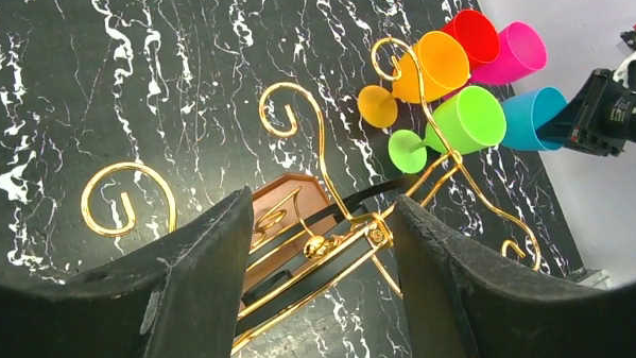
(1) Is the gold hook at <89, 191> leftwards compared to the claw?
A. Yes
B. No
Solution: A. Yes
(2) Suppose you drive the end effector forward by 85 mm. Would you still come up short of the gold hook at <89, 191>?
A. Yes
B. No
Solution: A. Yes
